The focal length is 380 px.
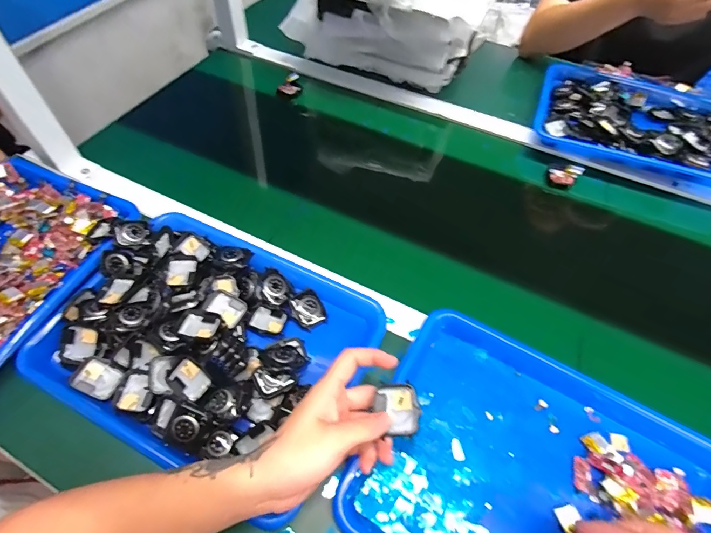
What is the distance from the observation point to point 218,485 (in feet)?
0.87

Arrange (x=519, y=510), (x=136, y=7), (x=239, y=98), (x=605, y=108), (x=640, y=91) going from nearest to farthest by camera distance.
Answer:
(x=519, y=510), (x=605, y=108), (x=640, y=91), (x=239, y=98), (x=136, y=7)

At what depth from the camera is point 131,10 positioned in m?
1.16

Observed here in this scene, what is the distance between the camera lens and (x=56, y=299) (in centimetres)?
40.2

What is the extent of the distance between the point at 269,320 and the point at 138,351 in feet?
0.47

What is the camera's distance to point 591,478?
1.217 ft

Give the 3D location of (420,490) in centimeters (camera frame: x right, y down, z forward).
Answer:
(5.9, 21.0, 35.0)

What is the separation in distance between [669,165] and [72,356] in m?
0.85

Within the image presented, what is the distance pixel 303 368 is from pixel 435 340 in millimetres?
154

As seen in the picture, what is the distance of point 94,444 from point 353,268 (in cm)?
71.0

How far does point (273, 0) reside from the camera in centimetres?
90.2

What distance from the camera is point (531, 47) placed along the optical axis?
31.92 inches

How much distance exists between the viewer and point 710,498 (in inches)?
14.57

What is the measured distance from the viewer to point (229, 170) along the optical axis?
90.0cm

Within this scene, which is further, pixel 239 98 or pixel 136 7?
pixel 136 7

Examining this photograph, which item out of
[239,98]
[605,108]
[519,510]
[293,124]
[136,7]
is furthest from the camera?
[136,7]

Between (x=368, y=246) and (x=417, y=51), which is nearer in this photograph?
(x=417, y=51)

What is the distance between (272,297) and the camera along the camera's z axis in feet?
1.43

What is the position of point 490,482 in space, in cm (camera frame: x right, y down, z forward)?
(12.6, 20.6, 36.1)

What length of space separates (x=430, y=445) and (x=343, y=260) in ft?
2.30

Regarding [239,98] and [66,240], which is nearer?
[66,240]

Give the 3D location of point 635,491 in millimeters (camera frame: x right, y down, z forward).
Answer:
(253, 206, 354)

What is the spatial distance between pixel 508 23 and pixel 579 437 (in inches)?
49.77
